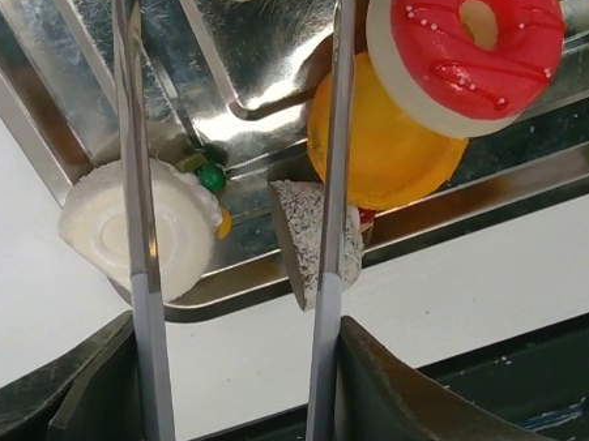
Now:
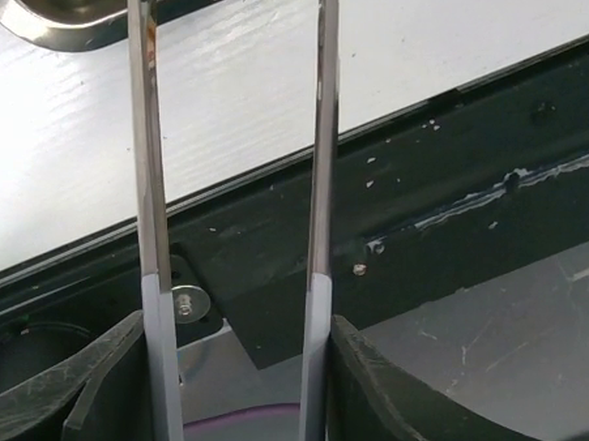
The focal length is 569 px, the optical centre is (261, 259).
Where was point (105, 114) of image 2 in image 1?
[210, 357]
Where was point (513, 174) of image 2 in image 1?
out of view
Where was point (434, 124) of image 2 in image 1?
[506, 360]
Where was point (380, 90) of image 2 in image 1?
[453, 337]
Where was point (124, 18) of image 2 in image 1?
[229, 301]
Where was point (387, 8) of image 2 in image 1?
[457, 279]
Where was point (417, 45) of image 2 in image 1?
[486, 303]
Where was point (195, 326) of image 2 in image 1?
out of view
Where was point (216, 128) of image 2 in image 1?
[304, 366]
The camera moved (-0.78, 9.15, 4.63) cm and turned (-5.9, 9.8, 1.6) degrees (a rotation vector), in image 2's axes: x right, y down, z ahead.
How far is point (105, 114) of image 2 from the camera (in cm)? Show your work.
Match in image 1: (210, 357)
Lens distortion: small
Corrected for the turn = (210, 357) rotated by (5.9, -9.8, -1.6) degrees = (113, 302)
Parallax in y = 302 − 114 = 188 px
Pixels from centre = 302 − 259 = 43 px
Depth = (focal length × move down − pixels from centre × move ahead) / parallax = (569 × 9.15 − 43 × 4.63) / 188 = (5206.35 − 199.09) / 188 = 5007.26 / 188 = 26.6 cm
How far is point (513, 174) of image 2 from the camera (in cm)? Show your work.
Match in image 1: out of view, so can't triangulate
Estimated depth ≈ 32.5 cm
